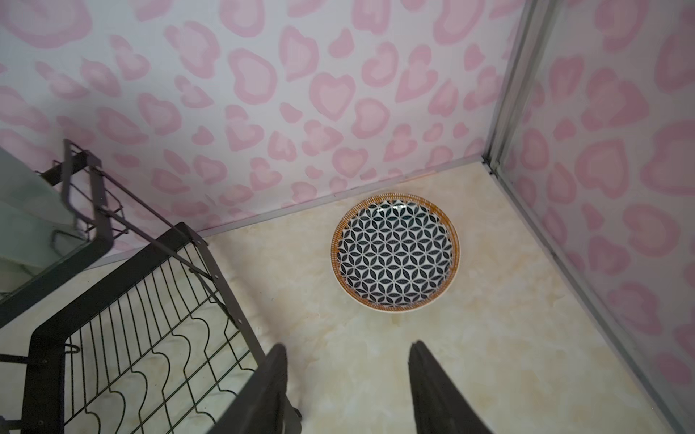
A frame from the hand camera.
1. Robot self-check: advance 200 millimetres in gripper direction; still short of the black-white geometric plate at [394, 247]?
yes
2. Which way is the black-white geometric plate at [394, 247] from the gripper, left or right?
right
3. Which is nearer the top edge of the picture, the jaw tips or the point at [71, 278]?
the point at [71, 278]
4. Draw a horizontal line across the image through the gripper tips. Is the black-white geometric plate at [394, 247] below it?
no
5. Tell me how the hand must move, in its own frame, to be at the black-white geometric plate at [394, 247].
83 millimetres right, 142 millimetres down and 292 millimetres forward
